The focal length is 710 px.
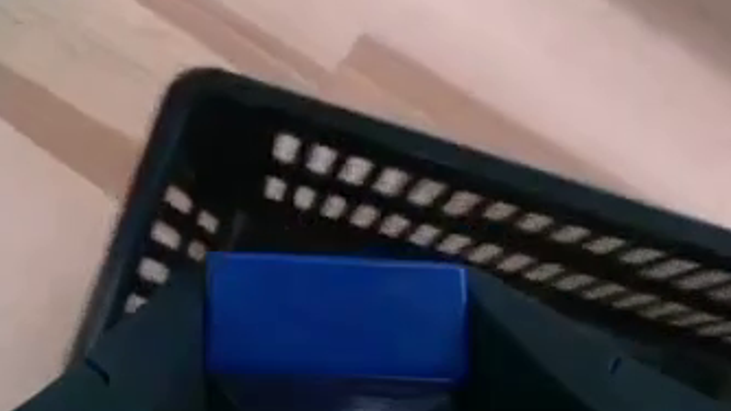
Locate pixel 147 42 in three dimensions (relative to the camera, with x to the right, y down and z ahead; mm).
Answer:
(-55, -41, 171)

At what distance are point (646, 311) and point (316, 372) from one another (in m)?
0.10

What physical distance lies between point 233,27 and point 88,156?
48 millimetres

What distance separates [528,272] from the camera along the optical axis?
0.16m

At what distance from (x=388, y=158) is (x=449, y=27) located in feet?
0.24

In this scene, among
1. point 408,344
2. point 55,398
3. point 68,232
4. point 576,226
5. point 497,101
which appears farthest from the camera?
point 497,101

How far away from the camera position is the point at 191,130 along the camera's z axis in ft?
0.40

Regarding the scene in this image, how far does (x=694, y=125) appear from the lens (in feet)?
0.63

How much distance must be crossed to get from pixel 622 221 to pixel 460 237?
0.03 meters

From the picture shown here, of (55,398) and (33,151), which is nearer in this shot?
(55,398)

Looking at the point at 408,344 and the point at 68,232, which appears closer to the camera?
the point at 408,344

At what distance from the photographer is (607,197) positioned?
4.97 inches

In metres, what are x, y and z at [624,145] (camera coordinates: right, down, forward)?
(0.064, -0.015, 0.187)

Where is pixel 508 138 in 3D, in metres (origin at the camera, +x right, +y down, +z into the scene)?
(0.035, -0.017, 0.182)

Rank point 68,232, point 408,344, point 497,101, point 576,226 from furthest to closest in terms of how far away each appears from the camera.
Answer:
point 497,101 > point 68,232 > point 576,226 > point 408,344

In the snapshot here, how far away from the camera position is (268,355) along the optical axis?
8.9 centimetres

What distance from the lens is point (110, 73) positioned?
0.17m

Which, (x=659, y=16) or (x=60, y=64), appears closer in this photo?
(x=60, y=64)

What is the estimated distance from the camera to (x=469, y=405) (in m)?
0.10

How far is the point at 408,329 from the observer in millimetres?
92

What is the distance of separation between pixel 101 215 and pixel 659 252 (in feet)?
0.39

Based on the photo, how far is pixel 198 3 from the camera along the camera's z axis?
174 mm
